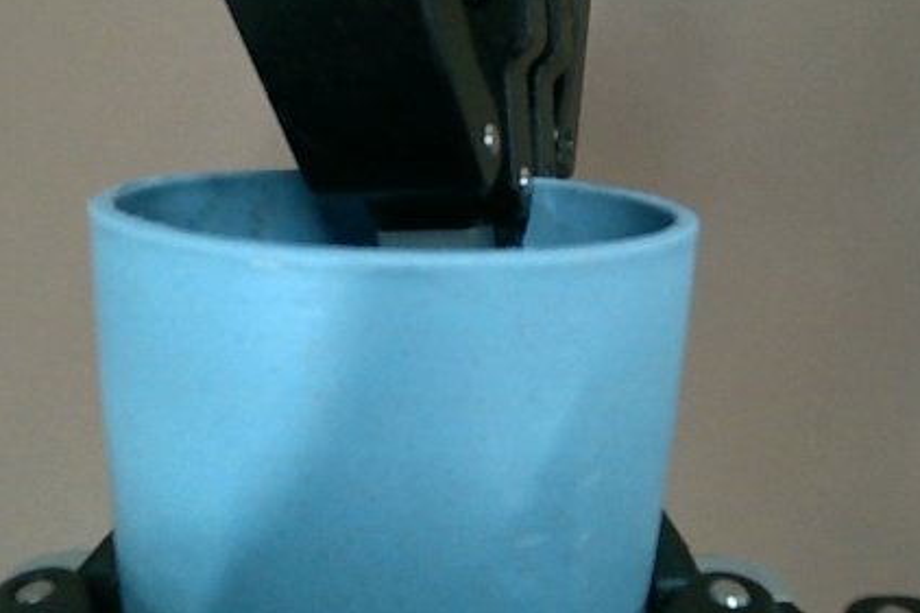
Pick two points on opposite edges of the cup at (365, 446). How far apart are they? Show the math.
Physical size ≈ 6.9 cm
Edges: (110, 446), (670, 446)
Size in pixels = 670 − 110 = 560 px
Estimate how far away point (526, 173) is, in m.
0.144
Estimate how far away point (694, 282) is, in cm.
47.5
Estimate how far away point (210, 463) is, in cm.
9.0
